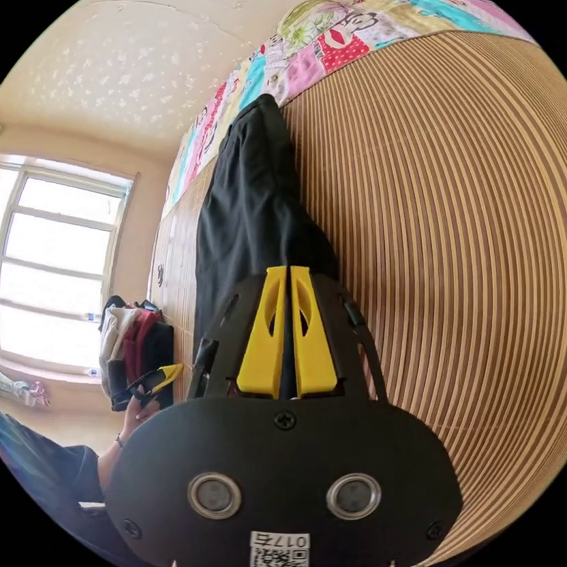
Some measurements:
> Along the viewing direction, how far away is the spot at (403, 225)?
11.5 cm
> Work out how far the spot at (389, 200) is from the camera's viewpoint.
12.3 cm
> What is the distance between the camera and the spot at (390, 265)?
12.2 cm
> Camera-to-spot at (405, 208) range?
11.4 cm
